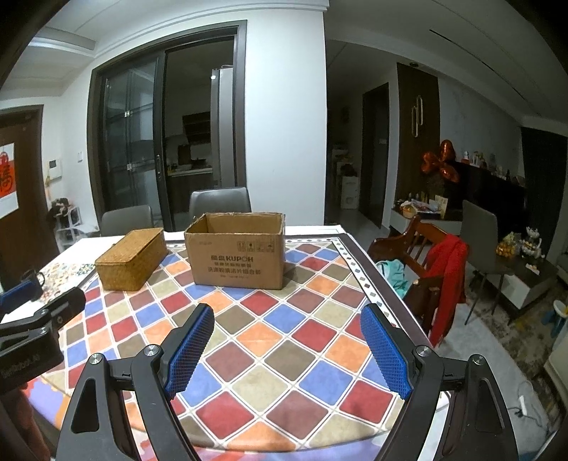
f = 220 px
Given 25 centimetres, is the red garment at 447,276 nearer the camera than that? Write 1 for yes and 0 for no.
0
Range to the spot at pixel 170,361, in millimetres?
It's about 66 millimetres away.
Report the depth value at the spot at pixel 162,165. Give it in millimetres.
Its depth is about 1534 millimetres.
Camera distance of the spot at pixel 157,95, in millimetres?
Looks like 1260 millimetres.
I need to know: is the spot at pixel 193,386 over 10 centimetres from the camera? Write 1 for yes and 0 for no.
1
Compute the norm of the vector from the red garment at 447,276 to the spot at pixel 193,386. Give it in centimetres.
My estimate is 77.6 centimetres.
